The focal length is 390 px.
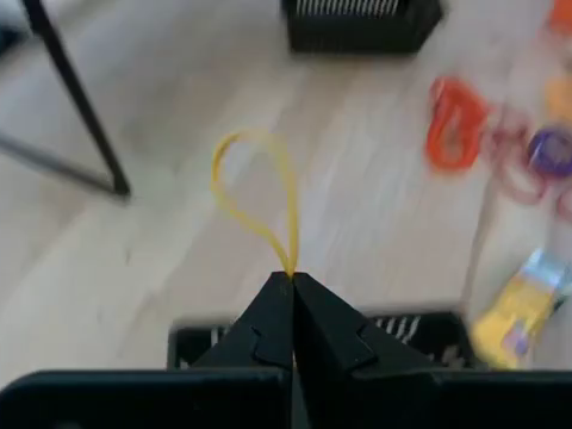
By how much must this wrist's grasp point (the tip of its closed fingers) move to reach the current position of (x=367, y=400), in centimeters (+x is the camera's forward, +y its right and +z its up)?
(-5.6, 1.1, -0.5)

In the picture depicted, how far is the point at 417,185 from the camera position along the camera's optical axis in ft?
1.083

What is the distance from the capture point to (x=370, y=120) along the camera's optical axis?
14.38 inches

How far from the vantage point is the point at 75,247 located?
10.55 inches

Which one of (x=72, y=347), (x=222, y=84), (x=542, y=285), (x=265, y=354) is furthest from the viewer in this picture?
(x=222, y=84)

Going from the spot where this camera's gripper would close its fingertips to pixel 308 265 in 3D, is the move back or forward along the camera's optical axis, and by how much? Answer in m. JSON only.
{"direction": "forward", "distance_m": 0.171}

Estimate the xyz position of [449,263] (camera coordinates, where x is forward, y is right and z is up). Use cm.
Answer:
(29.3, 11.9, -3.6)

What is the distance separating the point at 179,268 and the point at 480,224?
234mm

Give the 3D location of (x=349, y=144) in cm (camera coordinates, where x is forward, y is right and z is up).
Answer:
(34.7, 5.5, 6.1)

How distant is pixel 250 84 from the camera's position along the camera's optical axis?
378mm

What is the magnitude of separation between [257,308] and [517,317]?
23.2 cm

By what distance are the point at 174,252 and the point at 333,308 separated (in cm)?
21.3

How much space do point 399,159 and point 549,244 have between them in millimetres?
130

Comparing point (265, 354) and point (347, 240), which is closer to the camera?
point (265, 354)

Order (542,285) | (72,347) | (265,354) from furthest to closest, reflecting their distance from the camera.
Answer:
1. (542,285)
2. (72,347)
3. (265,354)

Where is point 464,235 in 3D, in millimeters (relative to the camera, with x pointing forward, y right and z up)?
(308, 136, -16)

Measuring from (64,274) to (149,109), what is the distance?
0.169 m

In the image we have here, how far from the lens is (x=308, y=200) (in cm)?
31.0

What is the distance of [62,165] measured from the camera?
11.95 inches

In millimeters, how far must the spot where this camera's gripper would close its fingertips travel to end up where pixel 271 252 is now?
174

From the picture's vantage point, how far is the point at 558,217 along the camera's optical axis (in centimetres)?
32.6

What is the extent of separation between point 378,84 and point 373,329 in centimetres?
36.3

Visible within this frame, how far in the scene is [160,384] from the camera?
34 millimetres

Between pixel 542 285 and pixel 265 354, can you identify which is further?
pixel 542 285

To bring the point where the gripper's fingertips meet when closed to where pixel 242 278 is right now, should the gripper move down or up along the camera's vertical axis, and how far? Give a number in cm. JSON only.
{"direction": "down", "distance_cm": 2.5}

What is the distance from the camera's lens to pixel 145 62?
38.2 centimetres

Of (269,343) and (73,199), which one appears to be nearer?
(269,343)
